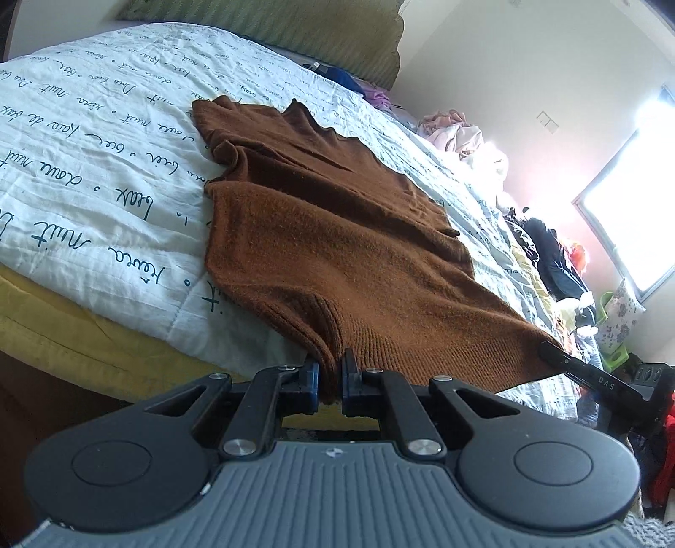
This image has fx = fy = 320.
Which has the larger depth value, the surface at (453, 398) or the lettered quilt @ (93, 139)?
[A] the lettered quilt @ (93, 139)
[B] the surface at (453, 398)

[A]

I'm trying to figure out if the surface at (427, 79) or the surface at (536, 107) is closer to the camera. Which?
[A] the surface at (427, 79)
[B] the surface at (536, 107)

[B]

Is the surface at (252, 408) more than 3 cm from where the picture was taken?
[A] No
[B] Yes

[B]

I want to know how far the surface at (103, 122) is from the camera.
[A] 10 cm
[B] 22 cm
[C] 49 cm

[B]

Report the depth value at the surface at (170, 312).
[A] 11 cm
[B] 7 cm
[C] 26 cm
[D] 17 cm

[D]

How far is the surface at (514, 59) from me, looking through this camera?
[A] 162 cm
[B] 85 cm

[A]

